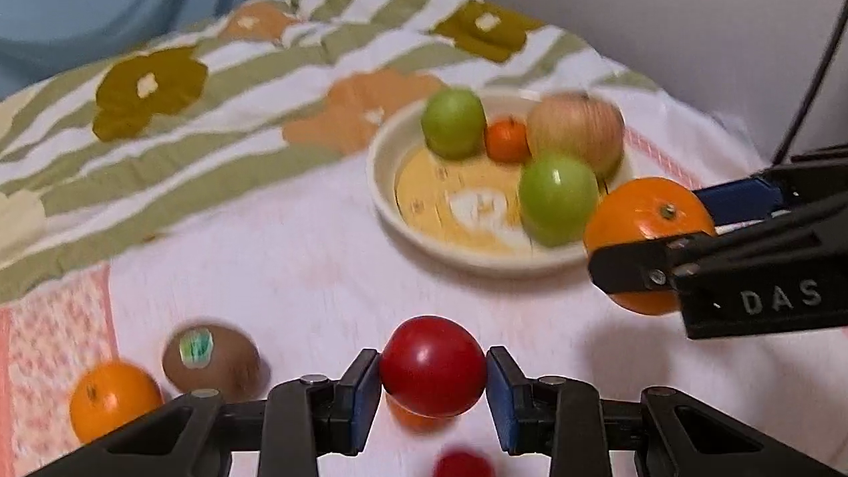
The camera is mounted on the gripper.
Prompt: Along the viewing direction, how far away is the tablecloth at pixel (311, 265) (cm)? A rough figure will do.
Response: 34 cm.

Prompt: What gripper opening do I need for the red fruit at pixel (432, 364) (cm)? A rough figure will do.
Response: Looks like 3 cm.

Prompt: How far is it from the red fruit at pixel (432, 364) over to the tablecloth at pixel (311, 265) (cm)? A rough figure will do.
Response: Approximately 22 cm.

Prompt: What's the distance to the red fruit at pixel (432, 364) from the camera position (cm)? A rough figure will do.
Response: That's 14 cm.

